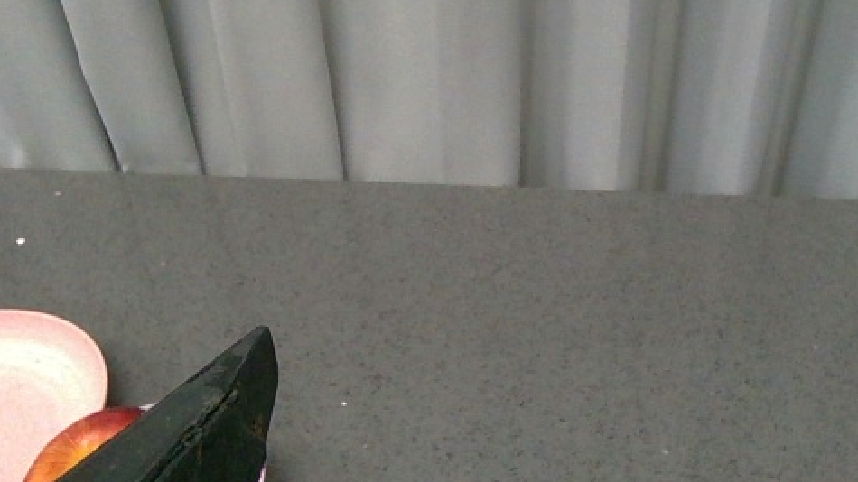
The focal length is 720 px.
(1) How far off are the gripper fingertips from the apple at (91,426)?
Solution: ~314 mm
